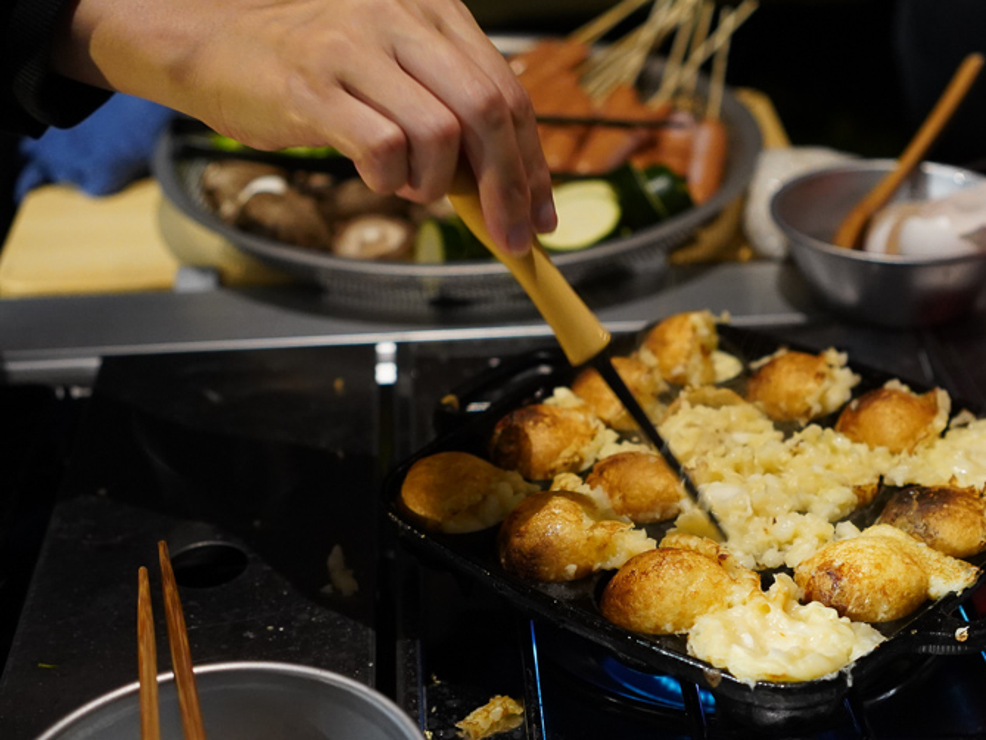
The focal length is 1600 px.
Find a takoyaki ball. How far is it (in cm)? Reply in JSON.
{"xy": [880, 575], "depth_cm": 44.8}
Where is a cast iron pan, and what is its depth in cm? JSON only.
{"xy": [672, 650], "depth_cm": 43.2}
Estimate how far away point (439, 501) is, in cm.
48.2
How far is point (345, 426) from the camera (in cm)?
57.0
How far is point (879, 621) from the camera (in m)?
0.448
